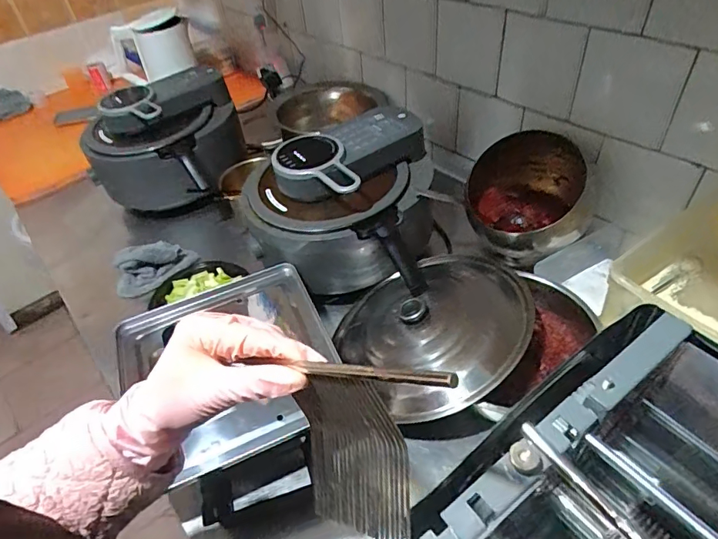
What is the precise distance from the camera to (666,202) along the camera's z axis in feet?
2.388

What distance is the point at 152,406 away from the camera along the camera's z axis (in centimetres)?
31.9

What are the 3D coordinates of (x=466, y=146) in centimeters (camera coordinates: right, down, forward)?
(22.8, -26.0, 100.2)

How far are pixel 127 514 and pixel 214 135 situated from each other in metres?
0.743

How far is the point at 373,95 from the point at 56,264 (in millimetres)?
1141

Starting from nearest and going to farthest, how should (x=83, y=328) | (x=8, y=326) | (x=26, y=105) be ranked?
(x=26, y=105), (x=83, y=328), (x=8, y=326)

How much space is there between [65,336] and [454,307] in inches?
68.97

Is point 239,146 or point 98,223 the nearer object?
point 239,146

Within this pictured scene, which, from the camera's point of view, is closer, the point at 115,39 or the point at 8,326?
the point at 115,39

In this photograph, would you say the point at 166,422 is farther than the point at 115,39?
No

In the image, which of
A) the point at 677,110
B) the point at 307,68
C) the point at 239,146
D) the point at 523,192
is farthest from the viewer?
the point at 307,68

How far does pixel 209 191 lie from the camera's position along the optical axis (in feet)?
3.263

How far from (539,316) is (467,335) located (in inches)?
6.55

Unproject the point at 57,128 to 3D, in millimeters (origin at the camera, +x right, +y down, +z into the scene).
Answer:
(-830, -387, 1302)

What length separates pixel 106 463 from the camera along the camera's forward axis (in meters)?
0.324

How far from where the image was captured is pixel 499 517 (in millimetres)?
302

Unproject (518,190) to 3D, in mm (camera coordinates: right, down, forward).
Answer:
(294, -145, 869)

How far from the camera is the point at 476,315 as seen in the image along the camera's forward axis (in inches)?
26.23

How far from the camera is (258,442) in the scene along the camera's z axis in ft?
1.859

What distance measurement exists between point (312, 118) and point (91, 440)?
970 millimetres

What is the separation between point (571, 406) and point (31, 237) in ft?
5.169

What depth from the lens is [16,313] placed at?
191.7cm

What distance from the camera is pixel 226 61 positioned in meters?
1.386
